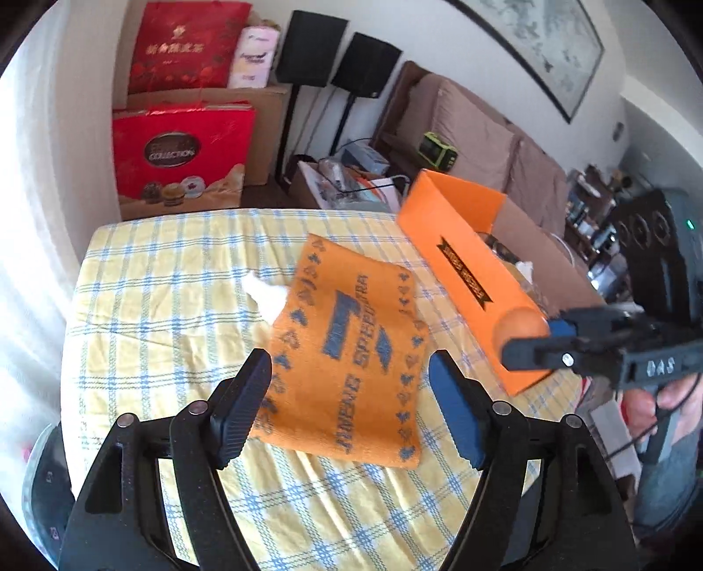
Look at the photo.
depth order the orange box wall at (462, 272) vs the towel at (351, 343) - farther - The orange box wall.
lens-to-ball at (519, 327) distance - 21.8 cm.
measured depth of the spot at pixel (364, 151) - 92.2 cm.
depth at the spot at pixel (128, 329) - 15.7 cm.
